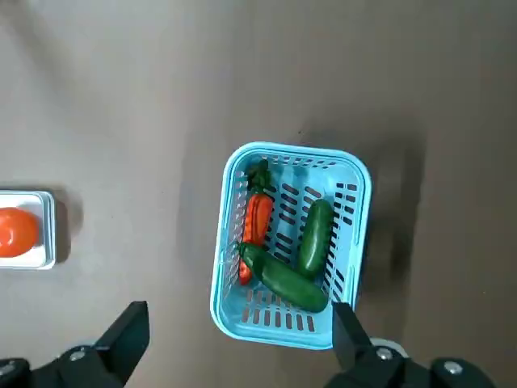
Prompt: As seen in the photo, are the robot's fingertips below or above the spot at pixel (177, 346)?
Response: above

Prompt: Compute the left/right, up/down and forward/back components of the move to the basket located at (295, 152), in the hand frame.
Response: right by 55 millimetres / up by 81 millimetres / forward by 271 millimetres

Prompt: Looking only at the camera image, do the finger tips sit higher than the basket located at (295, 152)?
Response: no

